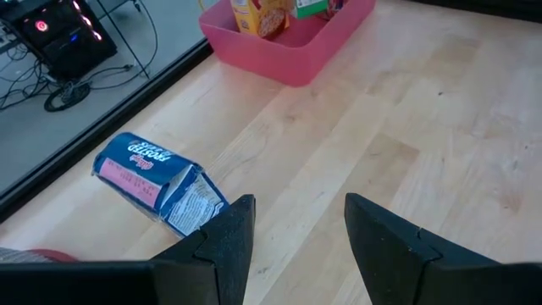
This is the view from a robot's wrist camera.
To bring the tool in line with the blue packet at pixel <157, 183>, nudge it left.
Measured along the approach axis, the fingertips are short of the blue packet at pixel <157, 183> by 55 millimetres.
